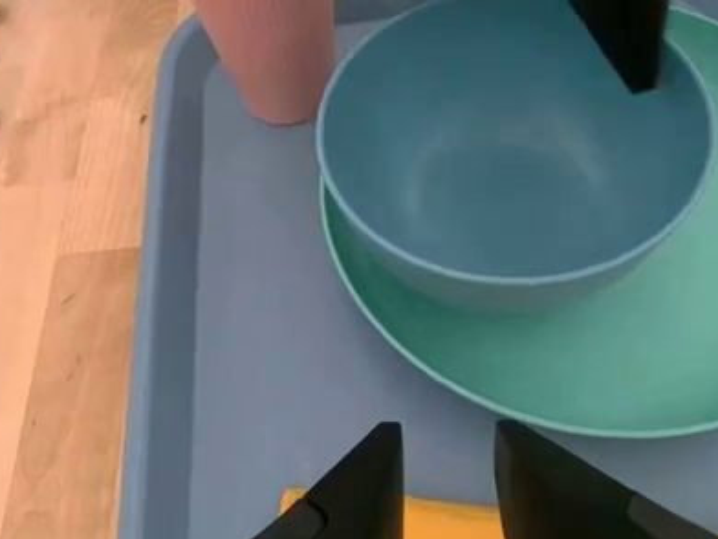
From the wrist camera's view, on which side of the gripper, right or left, could another object sit while sharing the pink cup's side? left
Cutting the print down the middle and keeping only the right piece, would you still have most of the blue tray located at column 187, row 349? no
Swiping the pink cup away from the gripper: left or right, from the camera's view? left
With x growing to the right, is centre_x minus the blue tray located at column 187, row 349's x less than zero? no
